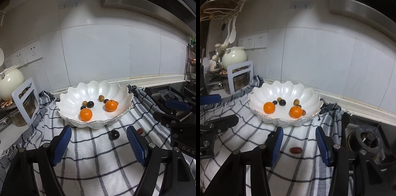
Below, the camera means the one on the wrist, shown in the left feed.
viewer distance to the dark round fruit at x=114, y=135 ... 24 centimetres
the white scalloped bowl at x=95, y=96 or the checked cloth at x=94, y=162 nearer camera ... the checked cloth
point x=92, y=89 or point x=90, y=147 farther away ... point x=92, y=89
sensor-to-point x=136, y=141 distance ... 8 centimetres
